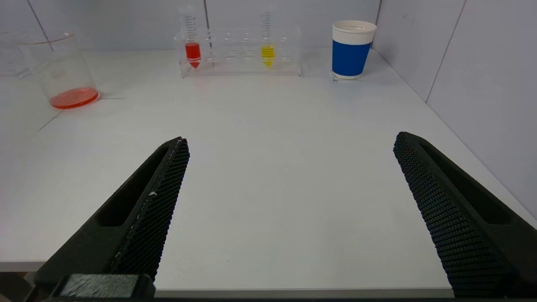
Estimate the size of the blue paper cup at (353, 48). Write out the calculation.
Actual size ≈ 11.2 cm
Edge pixels: (353, 79), (354, 20)
Size in the image = √((354 − 353)² + (79 − 20)²) = 59 px
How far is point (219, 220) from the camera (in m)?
0.262
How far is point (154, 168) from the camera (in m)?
0.103
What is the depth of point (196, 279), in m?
0.215
